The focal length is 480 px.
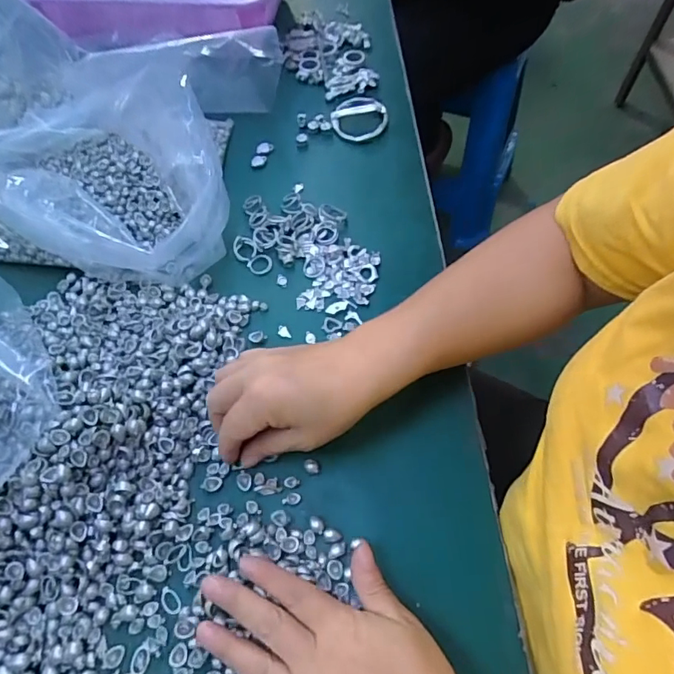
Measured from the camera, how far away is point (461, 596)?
0.302 m

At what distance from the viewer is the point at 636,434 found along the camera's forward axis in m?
0.209

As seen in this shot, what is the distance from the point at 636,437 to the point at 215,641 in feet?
0.829

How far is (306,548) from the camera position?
0.316 metres

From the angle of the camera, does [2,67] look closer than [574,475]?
No

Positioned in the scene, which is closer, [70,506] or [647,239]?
[647,239]

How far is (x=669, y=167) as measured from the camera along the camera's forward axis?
25.0cm

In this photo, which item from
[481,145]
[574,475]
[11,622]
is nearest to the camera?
[574,475]

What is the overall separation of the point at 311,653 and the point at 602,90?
1.622m

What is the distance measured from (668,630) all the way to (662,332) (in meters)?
0.120

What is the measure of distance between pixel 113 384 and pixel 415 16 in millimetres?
713

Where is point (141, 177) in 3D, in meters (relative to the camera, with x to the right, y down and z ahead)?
(-0.173, -0.140, 0.431)

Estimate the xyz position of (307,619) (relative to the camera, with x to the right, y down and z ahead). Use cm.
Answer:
(-1.7, 16.4, 27.6)

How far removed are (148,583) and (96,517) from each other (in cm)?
5.5

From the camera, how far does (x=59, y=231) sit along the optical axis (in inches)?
15.61

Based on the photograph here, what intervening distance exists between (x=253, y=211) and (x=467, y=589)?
36.2 centimetres

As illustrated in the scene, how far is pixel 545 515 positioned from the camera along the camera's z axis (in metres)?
0.250

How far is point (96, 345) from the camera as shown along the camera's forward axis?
1.284 ft

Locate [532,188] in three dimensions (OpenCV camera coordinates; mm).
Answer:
(567, -427, 1405)

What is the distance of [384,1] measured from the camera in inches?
22.98

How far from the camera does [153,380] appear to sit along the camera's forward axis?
1.208ft

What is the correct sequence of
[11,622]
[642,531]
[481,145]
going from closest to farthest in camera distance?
[642,531] < [11,622] < [481,145]
